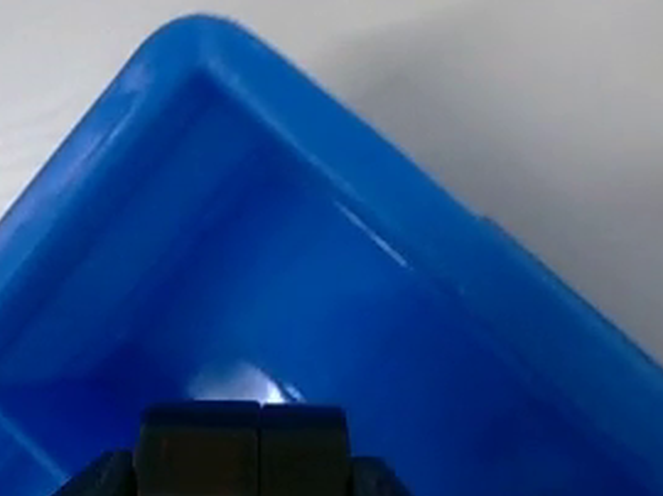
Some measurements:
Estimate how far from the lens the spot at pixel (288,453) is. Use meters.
0.131
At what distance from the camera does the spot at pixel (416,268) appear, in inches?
6.7
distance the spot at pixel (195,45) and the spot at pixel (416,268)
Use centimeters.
5.5
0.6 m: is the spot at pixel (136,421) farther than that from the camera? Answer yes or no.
No
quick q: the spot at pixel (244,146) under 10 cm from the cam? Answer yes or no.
No
